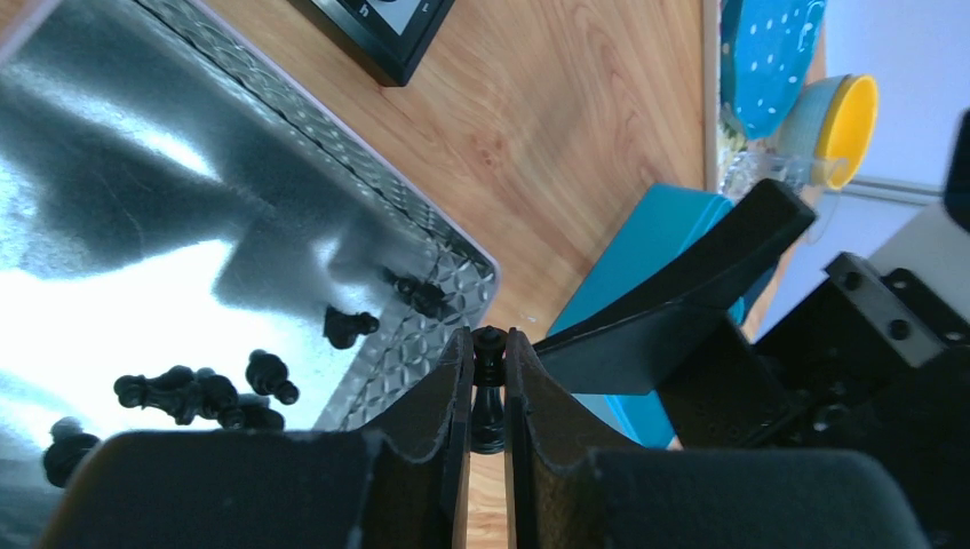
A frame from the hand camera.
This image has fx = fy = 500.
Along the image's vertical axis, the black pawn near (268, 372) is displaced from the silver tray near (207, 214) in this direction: down.
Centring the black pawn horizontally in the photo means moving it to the right.
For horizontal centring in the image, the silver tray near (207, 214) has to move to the right.
